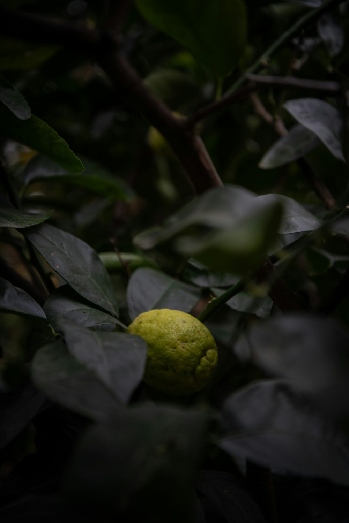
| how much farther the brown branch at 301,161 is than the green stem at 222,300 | 14.6 cm. |
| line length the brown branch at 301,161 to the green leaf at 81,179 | 21.6 cm. |
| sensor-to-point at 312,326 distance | 20.8 cm. |
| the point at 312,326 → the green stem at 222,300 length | 10.4 cm. |
